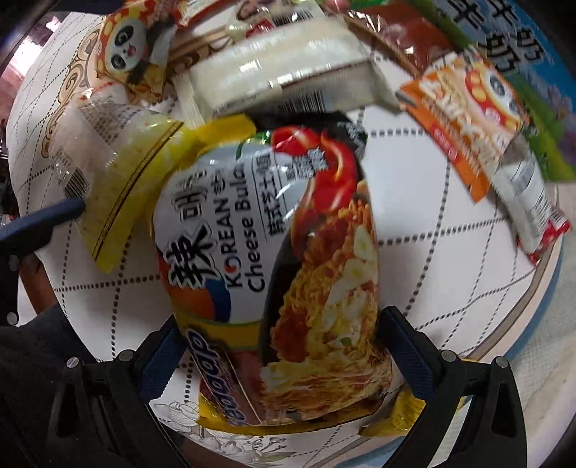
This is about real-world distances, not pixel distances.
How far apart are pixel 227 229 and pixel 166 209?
2.7cm

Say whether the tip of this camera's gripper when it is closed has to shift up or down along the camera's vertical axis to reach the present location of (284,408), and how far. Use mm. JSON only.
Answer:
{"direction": "down", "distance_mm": 38}

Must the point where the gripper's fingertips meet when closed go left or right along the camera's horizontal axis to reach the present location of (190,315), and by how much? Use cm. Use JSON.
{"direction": "left", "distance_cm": 3.7}

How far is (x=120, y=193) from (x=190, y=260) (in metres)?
0.050

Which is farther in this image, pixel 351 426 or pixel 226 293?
pixel 351 426

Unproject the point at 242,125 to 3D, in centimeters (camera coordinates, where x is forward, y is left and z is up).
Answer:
(7.9, 1.8, 4.8)

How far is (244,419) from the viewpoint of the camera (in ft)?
0.273

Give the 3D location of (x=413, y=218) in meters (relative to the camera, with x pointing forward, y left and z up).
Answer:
(0.101, -0.065, 0.013)

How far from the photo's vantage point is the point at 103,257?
8.7 centimetres

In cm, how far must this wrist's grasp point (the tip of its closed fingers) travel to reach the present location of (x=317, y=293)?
6.0

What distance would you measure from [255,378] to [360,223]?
71 mm

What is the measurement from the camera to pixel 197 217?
0.233ft

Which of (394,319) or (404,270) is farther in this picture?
(404,270)

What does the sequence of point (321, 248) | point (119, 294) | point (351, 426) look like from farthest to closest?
point (351, 426), point (119, 294), point (321, 248)

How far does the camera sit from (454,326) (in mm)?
117

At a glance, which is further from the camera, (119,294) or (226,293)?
(119,294)

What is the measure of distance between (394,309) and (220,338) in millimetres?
75

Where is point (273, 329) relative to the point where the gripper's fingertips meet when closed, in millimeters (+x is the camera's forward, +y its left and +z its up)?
(-56, 6, 7)

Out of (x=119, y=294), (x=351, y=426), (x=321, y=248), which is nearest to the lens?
(x=321, y=248)

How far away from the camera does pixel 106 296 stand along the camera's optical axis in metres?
0.101

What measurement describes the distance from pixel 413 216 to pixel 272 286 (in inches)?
3.19

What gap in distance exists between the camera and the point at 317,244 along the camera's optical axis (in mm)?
71

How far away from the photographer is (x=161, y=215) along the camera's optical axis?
7.4 centimetres

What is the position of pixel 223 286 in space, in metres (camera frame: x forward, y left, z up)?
(0.071, 0.021, -0.014)

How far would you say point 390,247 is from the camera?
104 millimetres

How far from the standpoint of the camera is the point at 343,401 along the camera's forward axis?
8.4cm

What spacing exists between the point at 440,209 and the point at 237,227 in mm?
106
